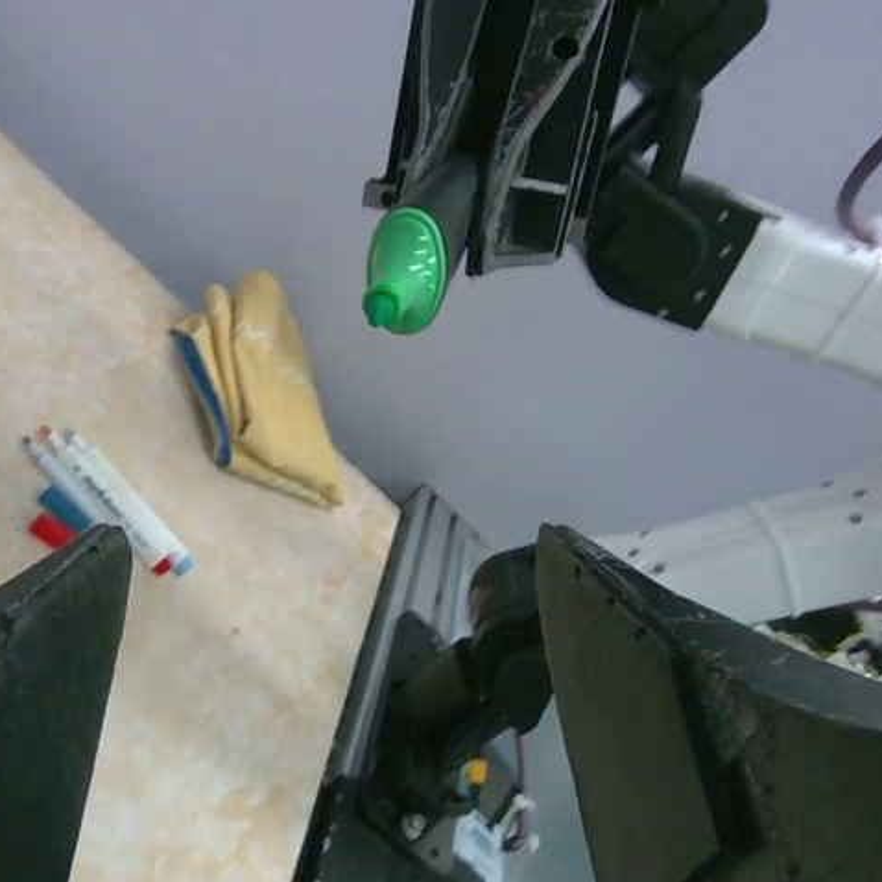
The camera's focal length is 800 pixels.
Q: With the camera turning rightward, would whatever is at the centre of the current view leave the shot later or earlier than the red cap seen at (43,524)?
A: Later
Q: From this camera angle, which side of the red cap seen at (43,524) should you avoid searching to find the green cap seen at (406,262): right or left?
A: Left
